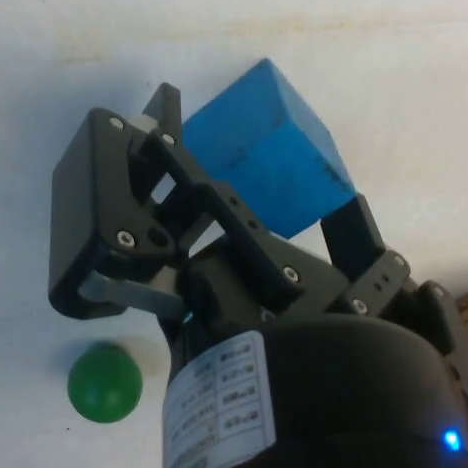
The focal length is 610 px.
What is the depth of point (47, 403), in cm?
40.3
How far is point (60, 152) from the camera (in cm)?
27.6
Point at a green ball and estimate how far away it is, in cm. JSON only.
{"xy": [104, 380], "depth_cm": 34.0}
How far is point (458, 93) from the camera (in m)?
0.272
